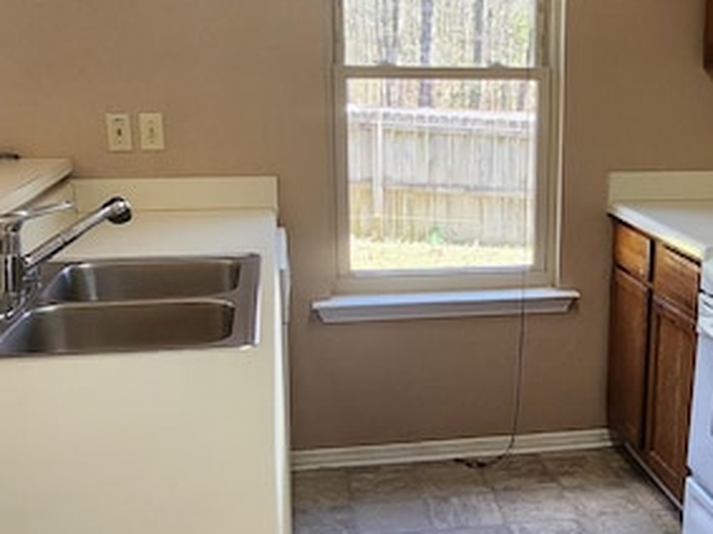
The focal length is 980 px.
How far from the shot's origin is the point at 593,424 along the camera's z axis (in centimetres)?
358

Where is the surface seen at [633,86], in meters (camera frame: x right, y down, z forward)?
(0.96, -0.62, 3.31)

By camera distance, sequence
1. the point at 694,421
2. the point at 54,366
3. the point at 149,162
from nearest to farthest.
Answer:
1. the point at 54,366
2. the point at 694,421
3. the point at 149,162

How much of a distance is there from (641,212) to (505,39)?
753 millimetres

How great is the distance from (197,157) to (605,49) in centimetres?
140

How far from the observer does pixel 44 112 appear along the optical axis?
3185mm

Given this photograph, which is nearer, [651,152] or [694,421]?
[694,421]

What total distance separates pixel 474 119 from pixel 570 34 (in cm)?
43

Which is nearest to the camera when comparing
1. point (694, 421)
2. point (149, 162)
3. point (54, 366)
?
point (54, 366)

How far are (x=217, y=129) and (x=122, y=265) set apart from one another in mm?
847

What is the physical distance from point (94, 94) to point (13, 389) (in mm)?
1751

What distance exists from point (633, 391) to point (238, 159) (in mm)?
1531

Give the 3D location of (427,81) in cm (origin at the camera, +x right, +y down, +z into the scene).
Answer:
(24, -62, 332)

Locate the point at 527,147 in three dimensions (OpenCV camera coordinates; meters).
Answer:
(0.60, -0.42, 3.40)

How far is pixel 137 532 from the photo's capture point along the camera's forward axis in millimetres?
1115

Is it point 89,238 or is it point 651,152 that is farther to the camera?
point 651,152

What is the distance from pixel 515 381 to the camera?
3517 mm

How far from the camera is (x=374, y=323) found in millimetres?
3415

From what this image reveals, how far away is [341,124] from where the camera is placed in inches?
130

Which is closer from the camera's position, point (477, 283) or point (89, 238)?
point (89, 238)

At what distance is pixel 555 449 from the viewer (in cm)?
357

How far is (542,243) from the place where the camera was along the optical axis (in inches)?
137

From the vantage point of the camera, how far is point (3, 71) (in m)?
3.15
